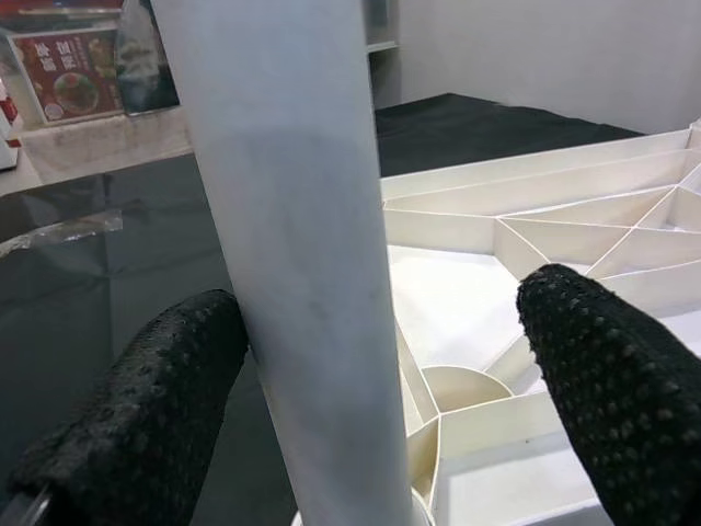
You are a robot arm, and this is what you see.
Checking point (525, 464) against point (283, 139), the farther from the camera turns out to be point (525, 464).
The estimated depth of point (21, 430) from the camera is 24.8cm.
In this photo, of point (467, 356) and point (185, 289), the one closer to the camera is point (467, 356).
Point (67, 266) has a depth from the camera of 40.5cm.
Point (76, 217) lies at roughly 50.5cm from the camera.
Measured in 3D, the distance from point (467, 356) to point (76, 217) is 46.8cm.
